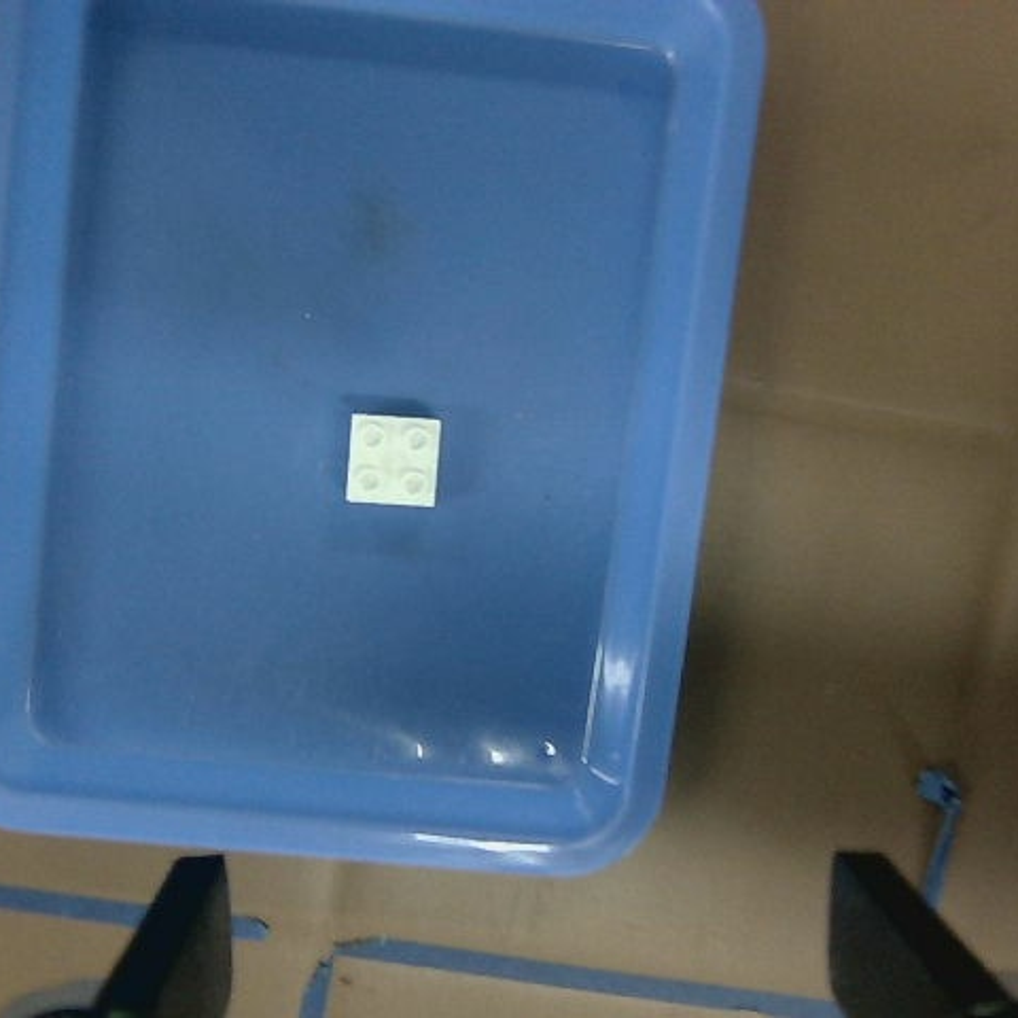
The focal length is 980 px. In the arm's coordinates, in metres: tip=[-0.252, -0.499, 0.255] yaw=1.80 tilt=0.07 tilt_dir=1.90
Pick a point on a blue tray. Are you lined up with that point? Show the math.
Blue tray: at (266, 221)
Going straight down, the gripper lands at: (448, 597)
Gap right in the image ≈ -0.068 m
Gap up in the image ≈ 0.147 m
Image right, in the arm's axes = (cos(yaw), sin(yaw)) = (cos(1.80), sin(1.80)) = (-0.227, 0.974)
Image up, in the arm's axes = (-sin(yaw), cos(yaw)) = (-0.974, -0.227)
Move = gap right × image right + gap up × image up = -0.068 × (-0.227, 0.974) + 0.147 × (-0.974, -0.227) = (-0.128, -0.100) m
Goal = tip + move = (-0.252, -0.499) + (-0.128, -0.100) = (-0.380, -0.599) m
Length of the move = √((-0.128)² + (-0.100)²) = 0.162 m
Lined up (within 0.02 m)? 0.162 ≥ 0.02, so no
